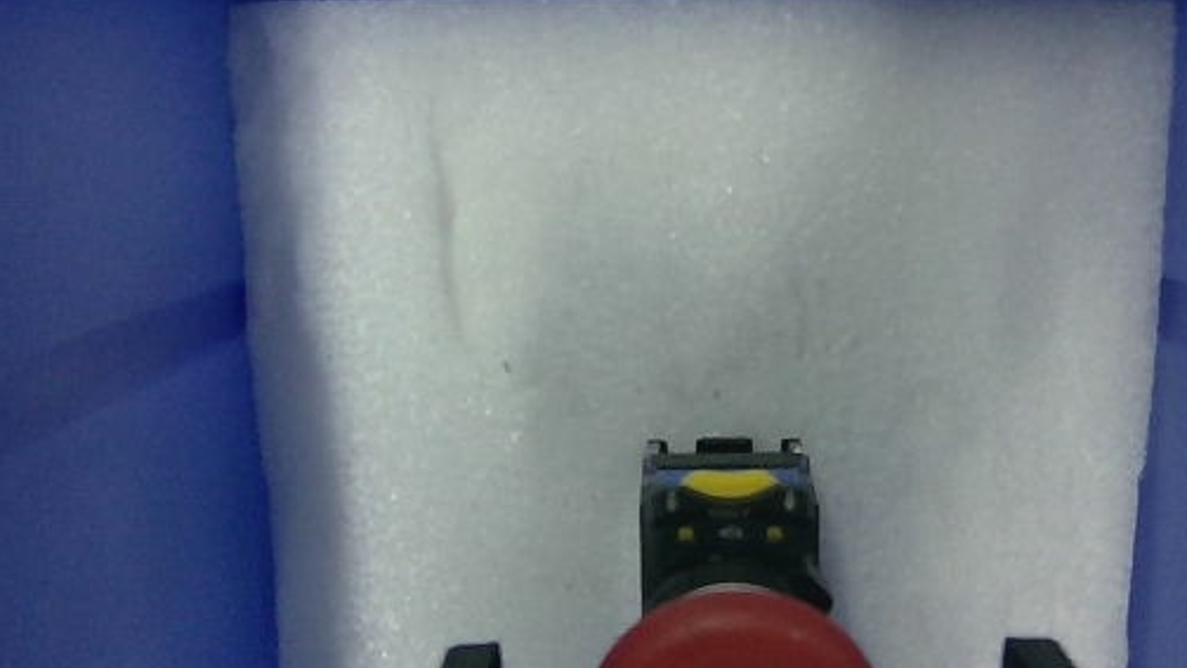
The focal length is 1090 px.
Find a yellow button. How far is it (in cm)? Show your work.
Position in the image: (716, 485)
Edge pixels: (683, 485), (775, 485)
Size in pixels = 775 - 683 = 92 px
Real size ~ 1.4 cm
Depth = focal length * real size / size in pixels = 1090 * 1.4 / 92 = 16.6 cm
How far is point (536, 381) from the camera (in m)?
0.207
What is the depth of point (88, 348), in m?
0.159
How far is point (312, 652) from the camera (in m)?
0.215
